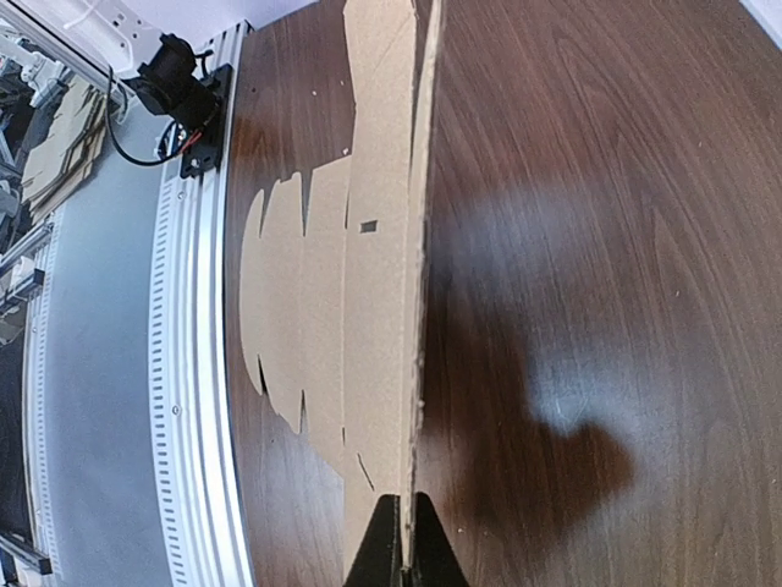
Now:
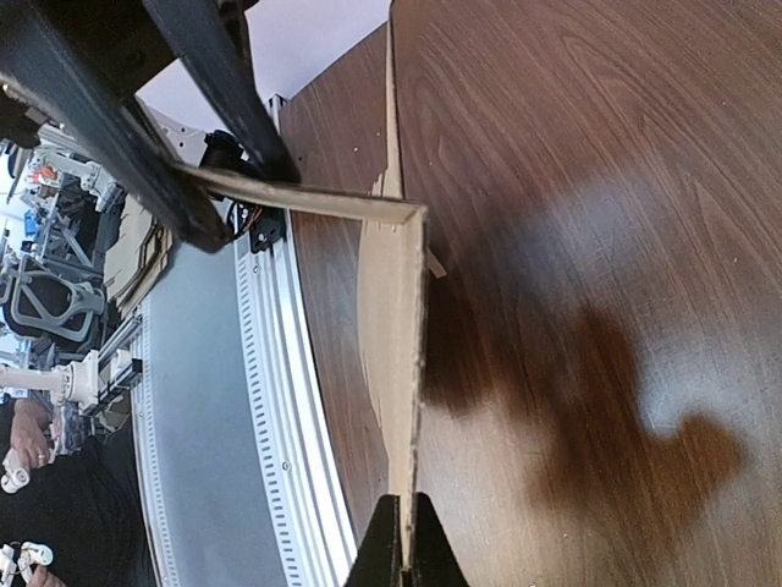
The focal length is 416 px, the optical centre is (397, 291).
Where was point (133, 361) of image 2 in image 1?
[36, 271]
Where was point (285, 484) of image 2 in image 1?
[172, 430]
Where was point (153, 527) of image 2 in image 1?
[31, 455]
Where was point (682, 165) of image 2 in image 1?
[645, 190]
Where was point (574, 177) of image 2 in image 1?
[535, 174]
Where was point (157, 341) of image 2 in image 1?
[63, 254]
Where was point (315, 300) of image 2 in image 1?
[237, 239]
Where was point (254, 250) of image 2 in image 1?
[184, 174]
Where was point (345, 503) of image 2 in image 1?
[233, 460]
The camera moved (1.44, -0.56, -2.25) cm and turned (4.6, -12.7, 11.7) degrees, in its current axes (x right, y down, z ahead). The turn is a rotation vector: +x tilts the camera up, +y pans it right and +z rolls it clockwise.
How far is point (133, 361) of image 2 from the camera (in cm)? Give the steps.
Match in image 1: (36, 271)
Lens distortion: too large to triangulate
Depth by eye ≈ 74.5 cm
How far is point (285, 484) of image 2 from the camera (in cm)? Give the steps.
Match in image 1: (172, 430)
Lens distortion: too large to triangulate
Depth by eye ≈ 45.1 cm
